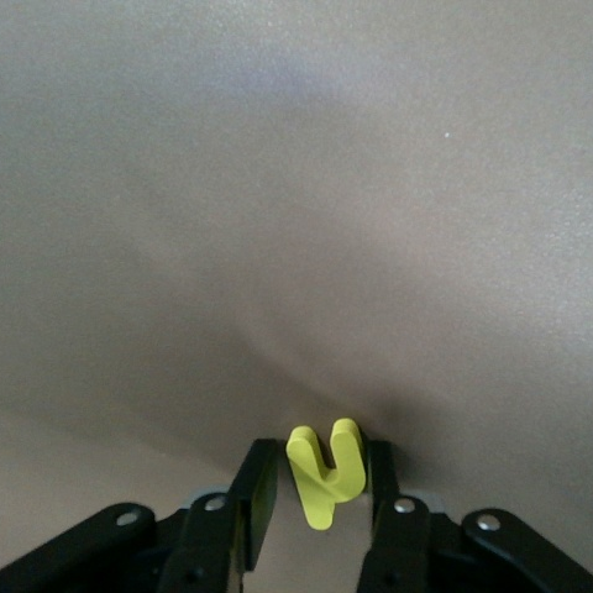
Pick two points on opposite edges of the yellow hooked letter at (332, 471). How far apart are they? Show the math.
True span ≈ 2.3 cm
Endpoints: (296, 482), (363, 463)
Span in pixels = √((363 - 296)² + (482 - 463)²) = 70 px
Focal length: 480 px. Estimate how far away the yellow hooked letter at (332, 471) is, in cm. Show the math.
Depth = focal length × true span / span in pixels = 480 × 2.3 / 70 = 15.8 cm
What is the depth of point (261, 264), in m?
0.144
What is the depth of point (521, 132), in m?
0.130
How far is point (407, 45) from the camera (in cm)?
12.7
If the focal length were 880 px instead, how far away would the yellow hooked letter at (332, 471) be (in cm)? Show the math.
Depth = focal length × true span / span in pixels = 880 × 2.3 / 70 = 28.9 cm
